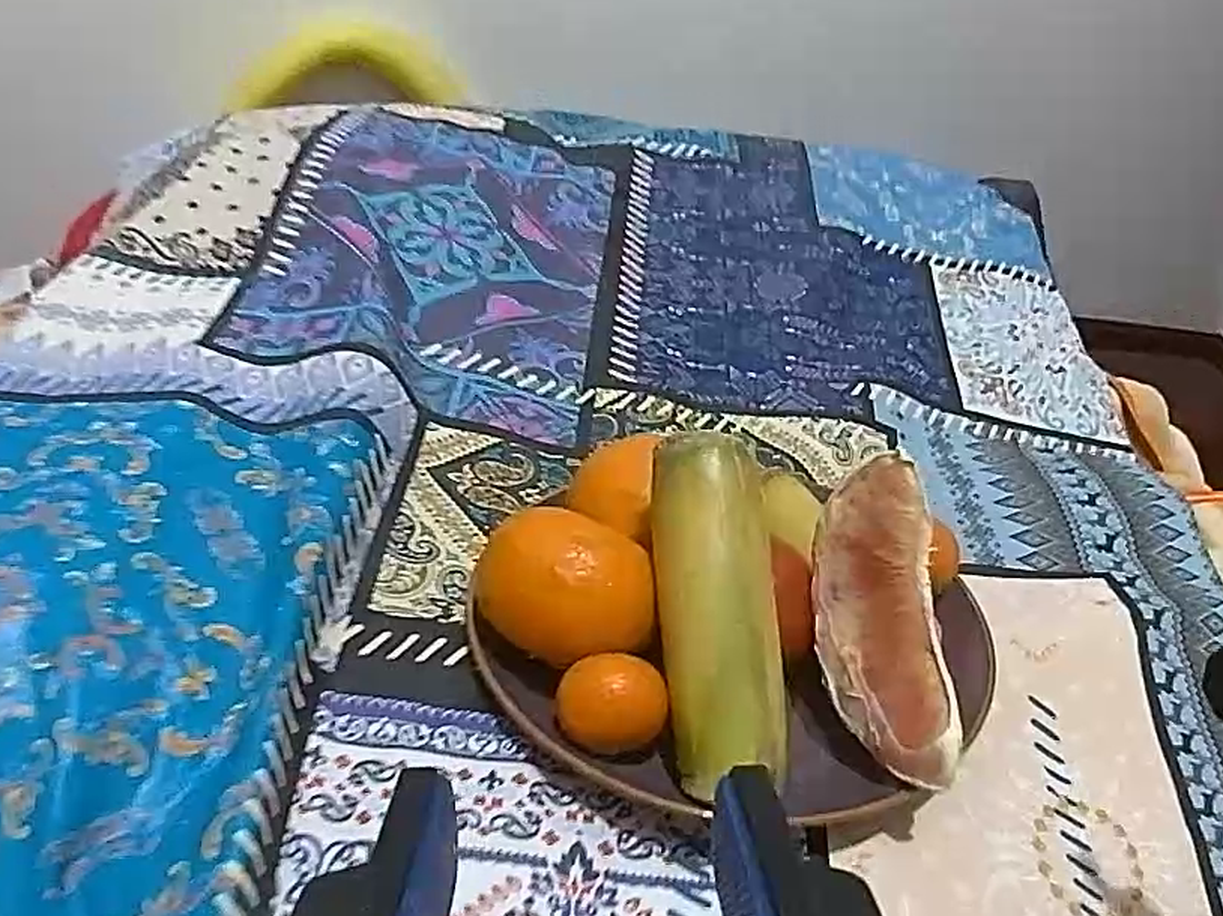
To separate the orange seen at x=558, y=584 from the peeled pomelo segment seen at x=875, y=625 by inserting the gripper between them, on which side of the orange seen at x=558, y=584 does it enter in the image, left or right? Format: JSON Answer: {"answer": "right"}
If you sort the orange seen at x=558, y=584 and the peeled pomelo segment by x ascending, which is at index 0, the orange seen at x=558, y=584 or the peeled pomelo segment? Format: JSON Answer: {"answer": "the orange"}
